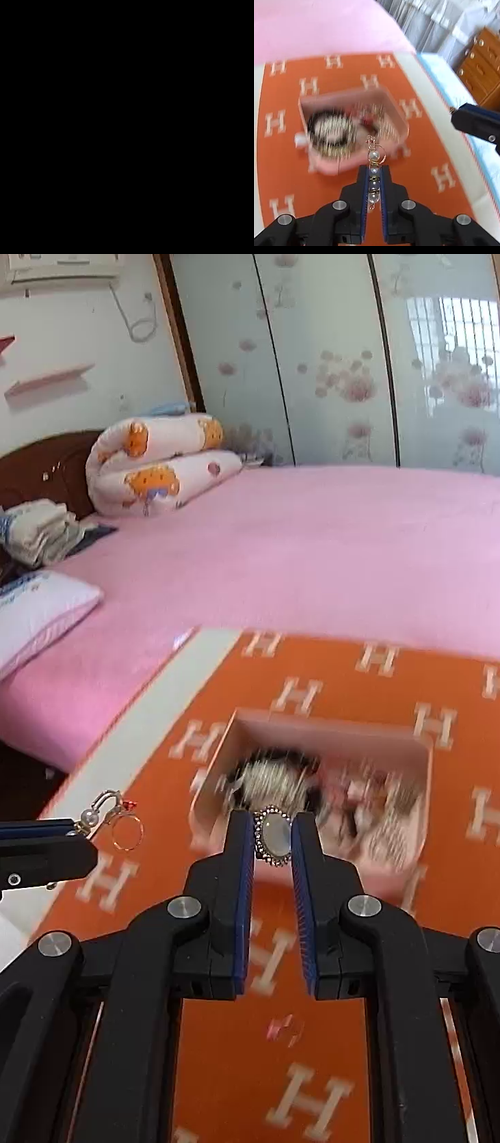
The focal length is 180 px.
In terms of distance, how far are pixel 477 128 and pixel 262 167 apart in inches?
12.60

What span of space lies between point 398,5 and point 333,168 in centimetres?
188.9

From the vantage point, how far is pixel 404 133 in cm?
33.4

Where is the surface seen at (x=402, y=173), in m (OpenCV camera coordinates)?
(0.047, 0.094, 0.321)

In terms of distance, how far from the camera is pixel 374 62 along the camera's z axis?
486 millimetres

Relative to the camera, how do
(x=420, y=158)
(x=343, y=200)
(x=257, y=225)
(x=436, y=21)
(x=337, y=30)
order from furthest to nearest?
(x=436, y=21), (x=337, y=30), (x=420, y=158), (x=257, y=225), (x=343, y=200)

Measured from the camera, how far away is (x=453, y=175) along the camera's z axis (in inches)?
13.42

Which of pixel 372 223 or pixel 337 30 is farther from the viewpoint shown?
pixel 337 30

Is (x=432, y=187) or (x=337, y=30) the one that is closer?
(x=432, y=187)

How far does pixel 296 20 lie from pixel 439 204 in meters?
1.027

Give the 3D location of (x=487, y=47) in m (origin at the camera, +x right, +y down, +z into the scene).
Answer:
(0.738, -0.499, 0.957)

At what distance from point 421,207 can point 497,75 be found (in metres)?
1.198

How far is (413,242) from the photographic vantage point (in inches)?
2.45

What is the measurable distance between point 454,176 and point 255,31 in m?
1.046

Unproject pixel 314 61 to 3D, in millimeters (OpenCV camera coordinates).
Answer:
(-164, -161, 437)

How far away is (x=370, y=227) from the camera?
25.4 centimetres

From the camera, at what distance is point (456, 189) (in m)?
0.324

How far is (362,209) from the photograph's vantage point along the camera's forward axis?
0.266ft

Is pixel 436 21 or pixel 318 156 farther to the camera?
pixel 436 21

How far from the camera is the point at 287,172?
27.2 cm

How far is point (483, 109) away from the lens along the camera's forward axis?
5.39 inches

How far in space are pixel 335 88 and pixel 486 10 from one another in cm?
127.3

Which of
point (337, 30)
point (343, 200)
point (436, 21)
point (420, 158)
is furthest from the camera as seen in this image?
point (436, 21)
